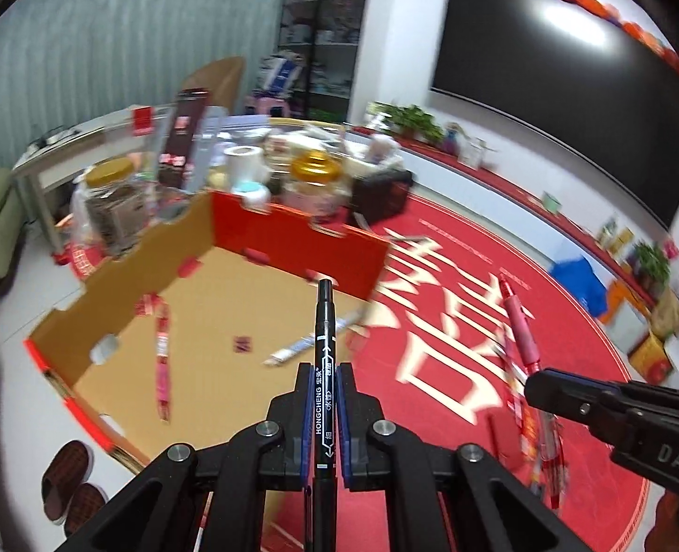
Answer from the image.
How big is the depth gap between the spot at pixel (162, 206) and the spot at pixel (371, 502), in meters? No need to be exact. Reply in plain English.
In this image, the spot at pixel (162, 206) is behind the spot at pixel (371, 502) by roughly 0.29 m.
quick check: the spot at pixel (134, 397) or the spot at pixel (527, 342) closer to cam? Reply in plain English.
Comparing the spot at pixel (134, 397) and the spot at pixel (527, 342), the smaller distance from the camera belongs to the spot at pixel (527, 342).
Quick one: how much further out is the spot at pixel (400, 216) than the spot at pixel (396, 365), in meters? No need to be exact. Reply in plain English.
In this image, the spot at pixel (400, 216) is behind the spot at pixel (396, 365) by roughly 0.26 m.
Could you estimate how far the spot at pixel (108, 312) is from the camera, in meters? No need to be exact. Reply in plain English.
The estimated depth of the spot at pixel (108, 312) from the camera is 0.22 m.
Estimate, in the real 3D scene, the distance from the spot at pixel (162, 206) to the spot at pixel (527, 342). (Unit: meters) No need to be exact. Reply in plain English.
From the spot at pixel (162, 206) to the spot at pixel (527, 342) it is 0.58 m.
